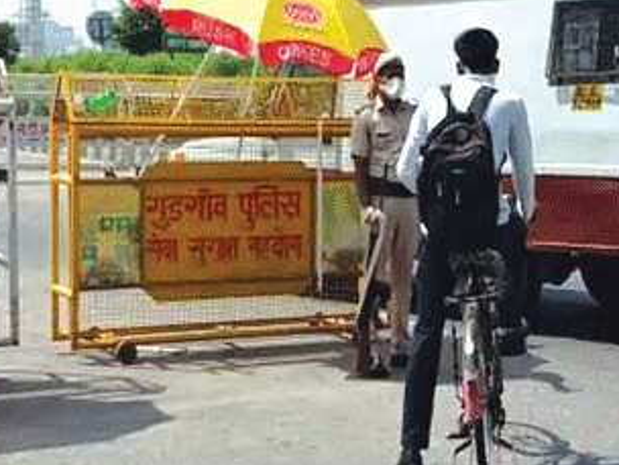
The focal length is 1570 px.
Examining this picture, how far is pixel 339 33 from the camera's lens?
31.4 ft

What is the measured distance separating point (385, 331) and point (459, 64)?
10.0 feet

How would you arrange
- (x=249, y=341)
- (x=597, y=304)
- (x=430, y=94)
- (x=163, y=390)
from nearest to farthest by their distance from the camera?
(x=430, y=94)
(x=163, y=390)
(x=249, y=341)
(x=597, y=304)

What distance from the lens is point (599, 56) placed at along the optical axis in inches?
430

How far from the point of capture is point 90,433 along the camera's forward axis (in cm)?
765

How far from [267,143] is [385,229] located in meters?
1.52

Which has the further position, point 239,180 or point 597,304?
point 597,304

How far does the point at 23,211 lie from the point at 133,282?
1260 centimetres

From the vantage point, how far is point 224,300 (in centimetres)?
1011

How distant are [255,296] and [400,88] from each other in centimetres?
178

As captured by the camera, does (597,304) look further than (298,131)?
Yes

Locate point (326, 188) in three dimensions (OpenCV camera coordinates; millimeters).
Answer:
(113, -286, 10241)

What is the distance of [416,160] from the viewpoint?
669cm

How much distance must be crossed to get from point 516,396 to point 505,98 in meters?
2.44

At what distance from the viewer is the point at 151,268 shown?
32.0 ft

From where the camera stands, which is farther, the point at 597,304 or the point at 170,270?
the point at 597,304

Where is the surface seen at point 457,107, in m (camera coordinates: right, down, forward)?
(0.62, -0.53, 6.57)

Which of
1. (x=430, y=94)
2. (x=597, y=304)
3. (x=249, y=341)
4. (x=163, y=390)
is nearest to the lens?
(x=430, y=94)

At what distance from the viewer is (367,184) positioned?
9113mm

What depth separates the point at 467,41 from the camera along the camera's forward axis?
662cm

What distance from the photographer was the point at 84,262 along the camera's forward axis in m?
9.57

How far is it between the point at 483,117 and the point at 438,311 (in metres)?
0.84

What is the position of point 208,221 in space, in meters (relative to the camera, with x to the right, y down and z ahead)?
(-0.63, -0.07, 9.90)
